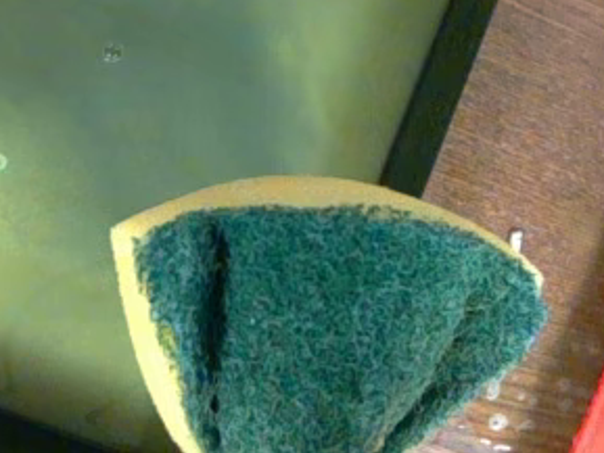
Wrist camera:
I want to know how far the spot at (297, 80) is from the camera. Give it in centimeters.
Close to 25.3 centimeters.
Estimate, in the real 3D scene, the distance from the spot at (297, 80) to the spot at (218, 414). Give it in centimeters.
It comes to 19.5 centimeters.
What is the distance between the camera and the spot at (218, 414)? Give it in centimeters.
It's about 7.3 centimeters away.
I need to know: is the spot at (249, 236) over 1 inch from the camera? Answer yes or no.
yes
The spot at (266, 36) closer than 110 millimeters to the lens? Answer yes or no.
no
